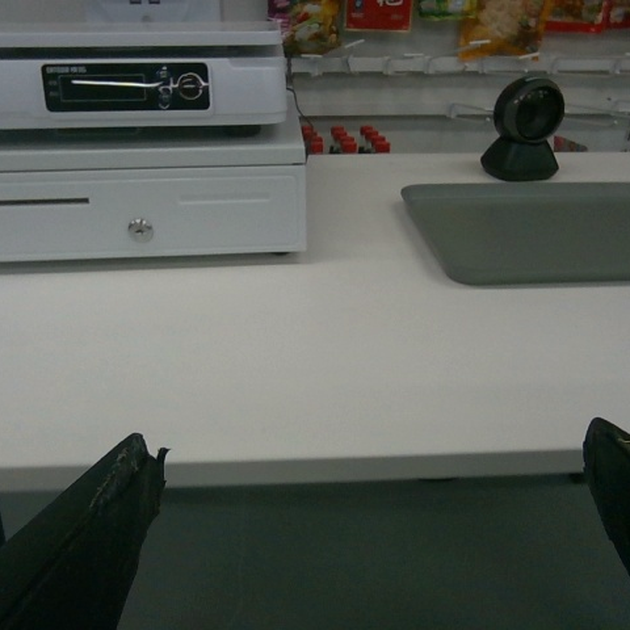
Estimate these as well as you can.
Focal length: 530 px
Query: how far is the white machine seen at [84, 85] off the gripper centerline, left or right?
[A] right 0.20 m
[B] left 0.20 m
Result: [B] left 0.20 m
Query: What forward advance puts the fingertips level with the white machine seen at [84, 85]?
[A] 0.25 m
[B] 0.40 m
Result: [B] 0.40 m
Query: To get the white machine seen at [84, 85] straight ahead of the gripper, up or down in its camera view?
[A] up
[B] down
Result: [A] up
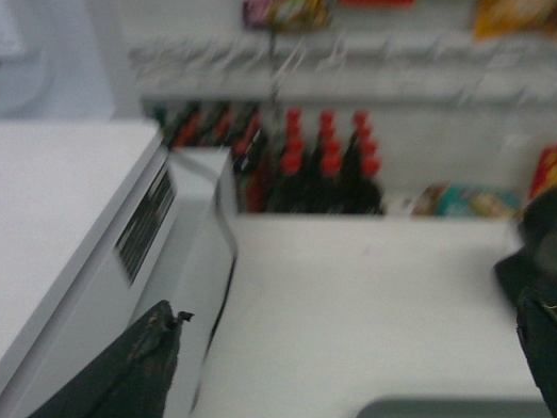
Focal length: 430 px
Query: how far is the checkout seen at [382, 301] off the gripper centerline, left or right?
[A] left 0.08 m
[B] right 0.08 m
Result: [B] right 0.08 m
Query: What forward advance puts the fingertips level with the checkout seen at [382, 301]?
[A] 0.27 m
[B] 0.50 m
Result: [A] 0.27 m
